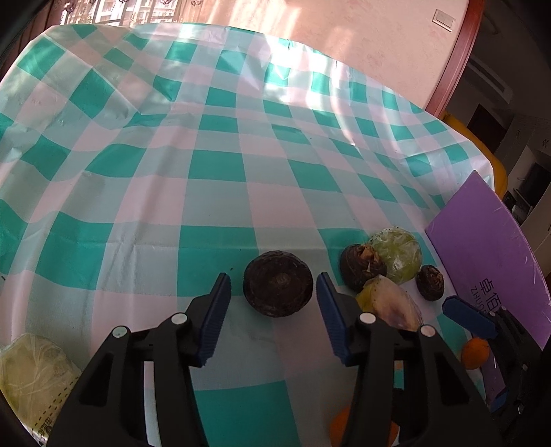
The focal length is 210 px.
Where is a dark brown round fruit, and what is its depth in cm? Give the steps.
Location: (278, 283)
Opposite edges: (243, 284), (312, 284)
Size in pixels = 312 - 243 = 69 px
True size ~ 3.9 cm
Depth = focal length * true size / size in pixels = 210 * 3.9 / 69 = 11.9 cm
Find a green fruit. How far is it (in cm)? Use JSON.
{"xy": [396, 246], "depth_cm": 16.1}
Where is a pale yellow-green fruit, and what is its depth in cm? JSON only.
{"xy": [383, 298], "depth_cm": 11.2}
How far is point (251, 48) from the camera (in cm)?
34.1
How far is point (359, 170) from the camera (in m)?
0.304
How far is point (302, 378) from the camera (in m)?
0.100
